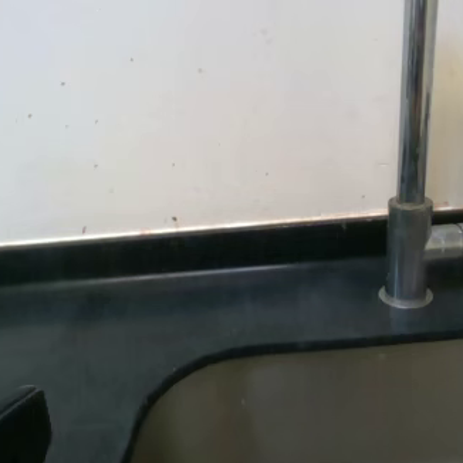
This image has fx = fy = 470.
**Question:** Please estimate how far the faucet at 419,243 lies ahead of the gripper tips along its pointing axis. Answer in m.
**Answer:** 0.290

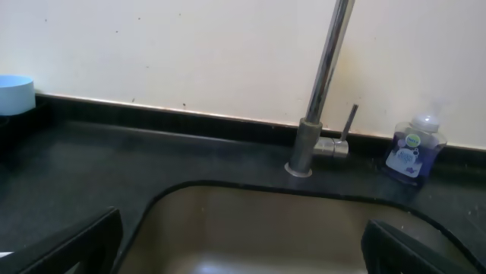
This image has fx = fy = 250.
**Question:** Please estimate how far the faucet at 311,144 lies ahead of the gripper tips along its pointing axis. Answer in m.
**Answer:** 0.287

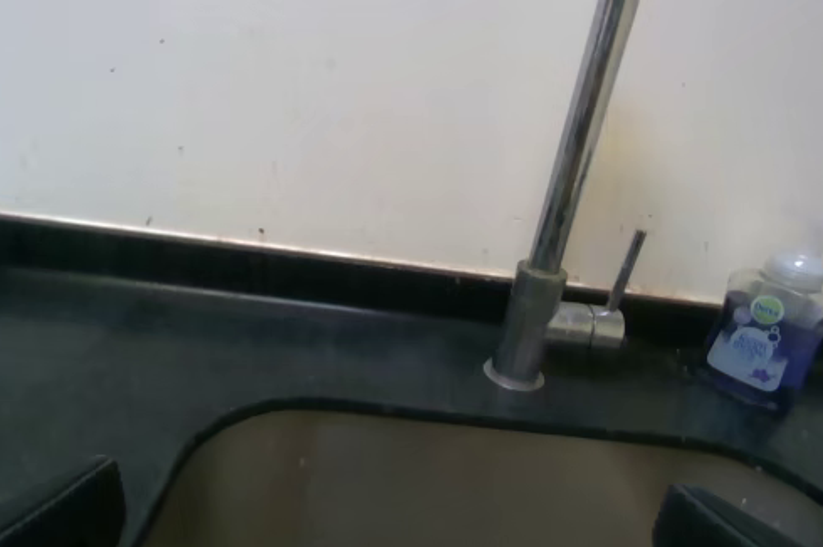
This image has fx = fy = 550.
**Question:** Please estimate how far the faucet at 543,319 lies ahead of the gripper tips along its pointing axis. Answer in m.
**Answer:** 0.287

